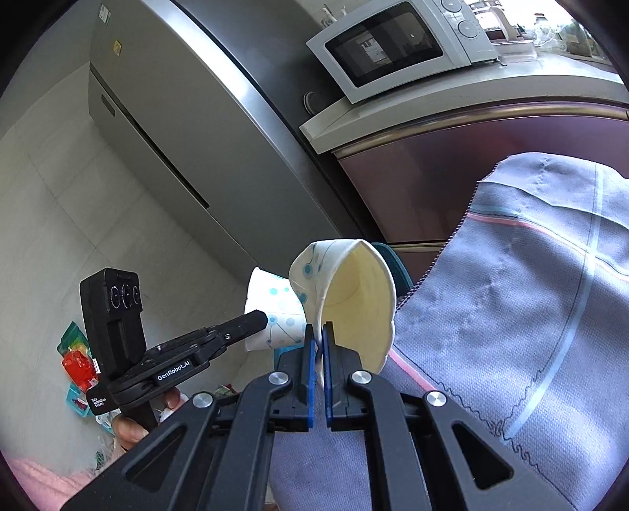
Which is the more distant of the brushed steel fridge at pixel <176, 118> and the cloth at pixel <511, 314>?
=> brushed steel fridge
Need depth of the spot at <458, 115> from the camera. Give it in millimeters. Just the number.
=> 309
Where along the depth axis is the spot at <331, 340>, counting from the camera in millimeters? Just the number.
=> 105
